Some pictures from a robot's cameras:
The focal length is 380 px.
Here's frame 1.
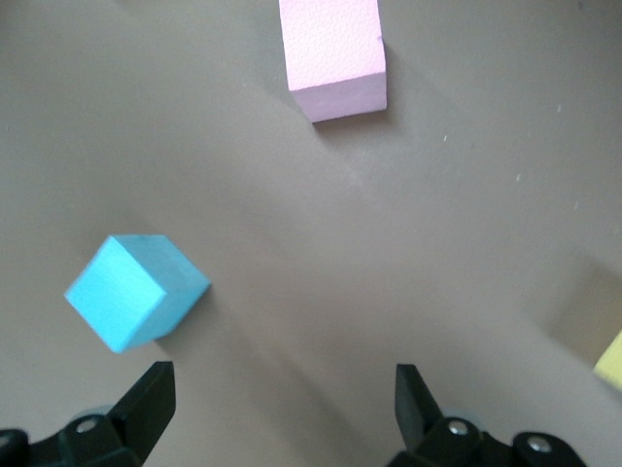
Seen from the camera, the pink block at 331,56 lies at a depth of 228 millimetres.
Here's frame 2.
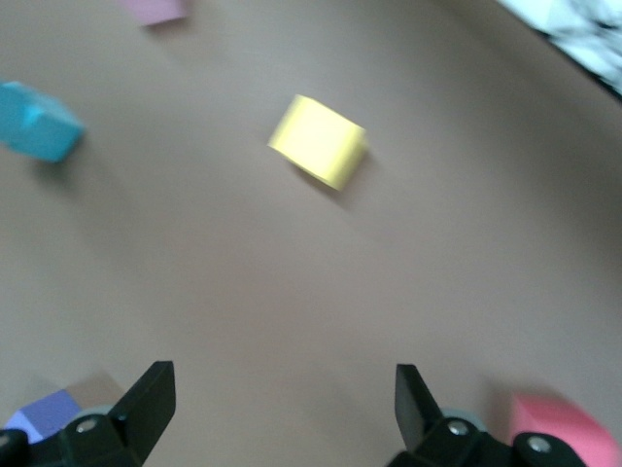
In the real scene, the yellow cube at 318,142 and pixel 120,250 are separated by 296 millimetres, point to point.
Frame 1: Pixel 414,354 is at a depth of 281 millimetres.
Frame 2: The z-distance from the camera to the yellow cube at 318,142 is 354 millimetres.
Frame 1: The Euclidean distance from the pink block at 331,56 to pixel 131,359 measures 297 millimetres.
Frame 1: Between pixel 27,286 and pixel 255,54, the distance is 301 millimetres.
